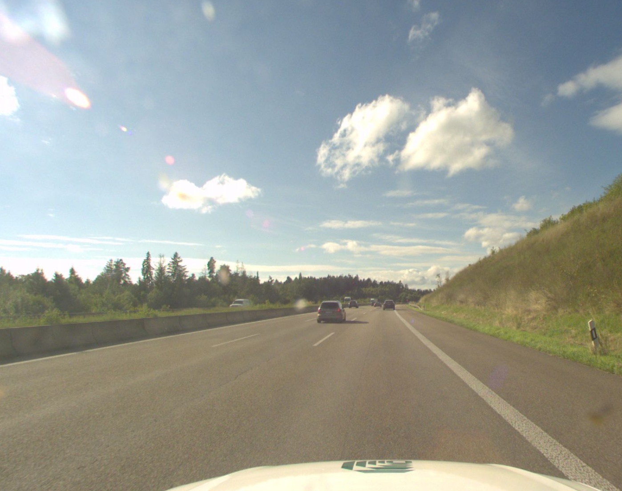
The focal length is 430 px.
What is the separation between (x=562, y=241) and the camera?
1362 inches

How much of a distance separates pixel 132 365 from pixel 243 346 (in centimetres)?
444

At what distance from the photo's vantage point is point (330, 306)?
28129mm

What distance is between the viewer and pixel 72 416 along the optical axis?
6.14 metres

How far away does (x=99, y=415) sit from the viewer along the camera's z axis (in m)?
6.11

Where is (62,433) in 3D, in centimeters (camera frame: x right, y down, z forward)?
(-292, 225, 540)

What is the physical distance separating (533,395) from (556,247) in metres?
33.5

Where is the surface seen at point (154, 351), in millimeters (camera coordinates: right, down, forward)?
(-4804, 3348, 14034)

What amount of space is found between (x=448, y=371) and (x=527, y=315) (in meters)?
16.5

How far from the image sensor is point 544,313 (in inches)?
796

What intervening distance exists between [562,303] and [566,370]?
12.6 metres

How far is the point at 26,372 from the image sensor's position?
1042 centimetres

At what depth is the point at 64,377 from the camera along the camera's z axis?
376 inches

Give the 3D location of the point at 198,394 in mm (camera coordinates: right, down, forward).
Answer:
(-1827, 2472, 7281)

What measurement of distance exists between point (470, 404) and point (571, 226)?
131 feet

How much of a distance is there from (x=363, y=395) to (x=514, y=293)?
22.3 meters

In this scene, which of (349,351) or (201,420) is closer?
(201,420)

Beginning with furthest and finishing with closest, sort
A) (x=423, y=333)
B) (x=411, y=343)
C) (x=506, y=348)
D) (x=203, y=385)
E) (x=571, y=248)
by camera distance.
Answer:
(x=571, y=248) > (x=423, y=333) > (x=411, y=343) > (x=506, y=348) > (x=203, y=385)

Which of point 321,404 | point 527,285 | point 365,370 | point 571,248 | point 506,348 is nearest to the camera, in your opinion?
point 321,404

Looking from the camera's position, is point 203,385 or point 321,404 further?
point 203,385

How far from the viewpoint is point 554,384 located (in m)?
6.86

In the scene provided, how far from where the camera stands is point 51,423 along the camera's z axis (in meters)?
5.81
